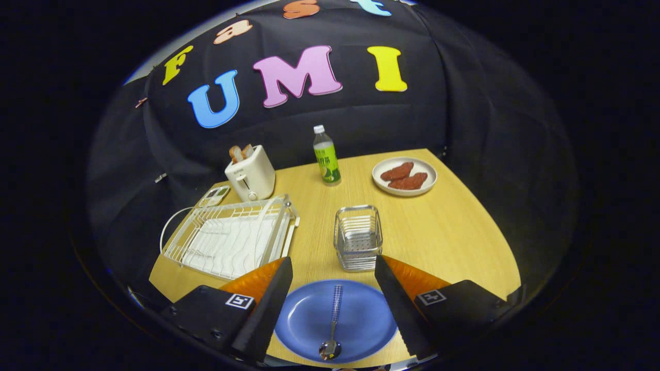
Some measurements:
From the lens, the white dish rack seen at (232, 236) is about 42 centimetres away.
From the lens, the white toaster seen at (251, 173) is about 49 centimetres away.
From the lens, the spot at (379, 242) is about 24 centimetres away.
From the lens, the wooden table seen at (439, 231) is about 31 centimetres away.
